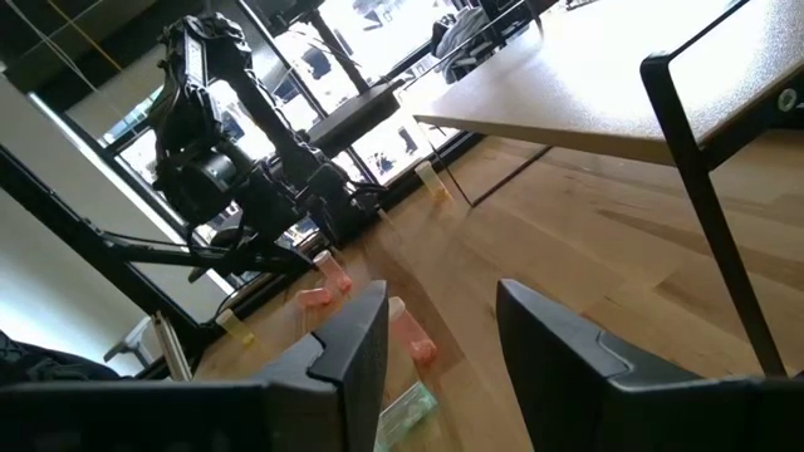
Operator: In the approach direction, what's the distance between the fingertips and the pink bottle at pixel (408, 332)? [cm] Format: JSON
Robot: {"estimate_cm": 25.2}
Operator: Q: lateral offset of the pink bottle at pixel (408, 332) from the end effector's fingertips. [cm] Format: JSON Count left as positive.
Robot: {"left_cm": 1.3}
